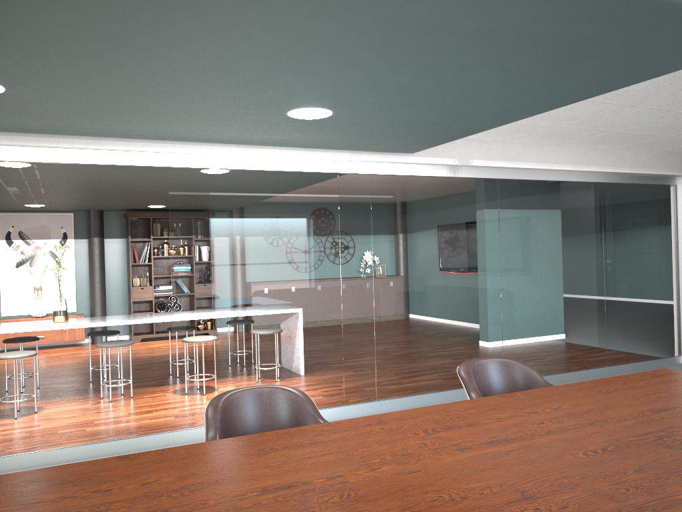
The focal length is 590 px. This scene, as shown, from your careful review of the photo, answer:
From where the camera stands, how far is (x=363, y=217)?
4.62 m

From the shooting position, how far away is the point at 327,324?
448 cm

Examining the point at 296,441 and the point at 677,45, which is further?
the point at 677,45

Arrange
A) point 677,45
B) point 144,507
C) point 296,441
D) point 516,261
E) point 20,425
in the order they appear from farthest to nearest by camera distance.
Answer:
point 516,261, point 20,425, point 677,45, point 296,441, point 144,507

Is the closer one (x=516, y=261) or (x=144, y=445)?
(x=144, y=445)

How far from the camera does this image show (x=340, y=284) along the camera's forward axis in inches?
178

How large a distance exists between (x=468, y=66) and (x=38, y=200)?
648 cm

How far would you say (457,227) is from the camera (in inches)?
197

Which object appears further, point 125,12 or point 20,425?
point 20,425

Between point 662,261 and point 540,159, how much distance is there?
1956mm

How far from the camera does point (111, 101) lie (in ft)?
9.44

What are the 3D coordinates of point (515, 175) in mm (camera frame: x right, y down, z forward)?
(1554, -713, 5249)

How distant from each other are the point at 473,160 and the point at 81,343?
22.6 ft

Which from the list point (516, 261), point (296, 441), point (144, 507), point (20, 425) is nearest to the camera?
point (144, 507)

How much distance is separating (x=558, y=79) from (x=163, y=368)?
18.1 ft

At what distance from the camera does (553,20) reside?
6.62 feet

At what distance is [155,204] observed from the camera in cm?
833

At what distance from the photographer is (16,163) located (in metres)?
4.55

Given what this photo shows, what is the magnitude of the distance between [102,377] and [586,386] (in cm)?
546

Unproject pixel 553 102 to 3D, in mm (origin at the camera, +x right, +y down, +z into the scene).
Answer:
(1136, -820, 3154)

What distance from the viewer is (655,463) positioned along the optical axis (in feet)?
4.89

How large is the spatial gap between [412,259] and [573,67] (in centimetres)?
244

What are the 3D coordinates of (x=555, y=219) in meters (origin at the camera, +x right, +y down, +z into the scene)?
(1.99, -0.34, 5.47)
